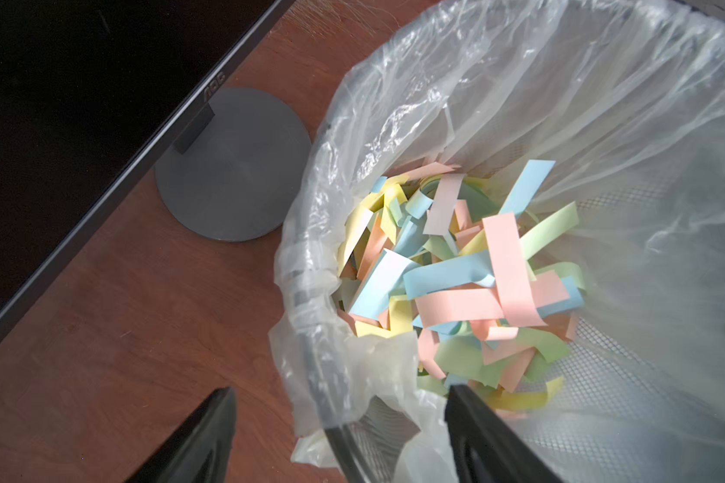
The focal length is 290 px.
In reality, the pink sticky note at (498, 226) is 20 mm wide.
